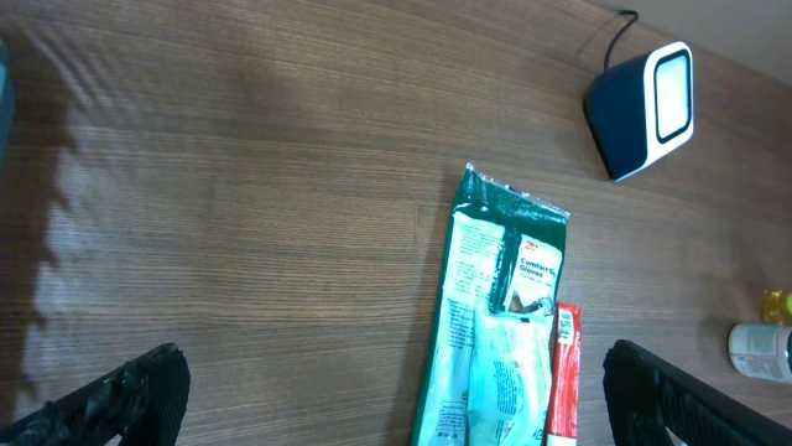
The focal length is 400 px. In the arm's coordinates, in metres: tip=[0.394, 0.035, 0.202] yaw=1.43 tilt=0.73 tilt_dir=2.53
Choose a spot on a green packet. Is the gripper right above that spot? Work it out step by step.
Green packet: at (507, 227)
Where the gripper would land: (281, 319)
Error right in the picture ≈ 0.196 m
Error up in the picture ≈ 0.081 m
Picture right, in the arm's axes = (cos(yaw), sin(yaw)) = (cos(1.43), sin(1.43)) = (0.140, 0.990)
Picture up, in the arm's axes = (-sin(yaw), cos(yaw)) = (-0.990, 0.140)
Move = error right * picture right + error up * picture up = 0.196 * (0.140, 0.990) + 0.081 * (-0.990, 0.140) = (-0.053, 0.205) m
New position = tip + move = (0.394, 0.035) + (-0.053, 0.205) = (0.341, 0.240) m
Length of the move = sqrt((-0.053)^2 + 0.205^2) = 0.212 m
Lined up (within 0.02 m)? 0.212 >= 0.02, so no
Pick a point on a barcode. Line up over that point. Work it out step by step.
Barcode: at (564, 315)
Where the gripper would land: (281, 319)
Error right in the picture ≈ 0.269 m
Error up in the picture ≈ 0.002 m
Picture right, in the arm's axes = (cos(yaw), sin(yaw)) = (cos(1.43), sin(1.43)) = (0.140, 0.990)
Picture up, in the arm's axes = (-sin(yaw), cos(yaw)) = (-0.990, 0.140)
Move = error right * picture right + error up * picture up = 0.269 * (0.140, 0.990) + 0.002 * (-0.990, 0.140) = (0.036, 0.267) m
New position = tip + move = (0.394, 0.035) + (0.036, 0.267) = (0.430, 0.302) m
Length of the move = sqrt(0.036^2 + 0.267^2) = 0.269 m
Already lined up (within 0.02 m)? 0.269 >= 0.02, so no
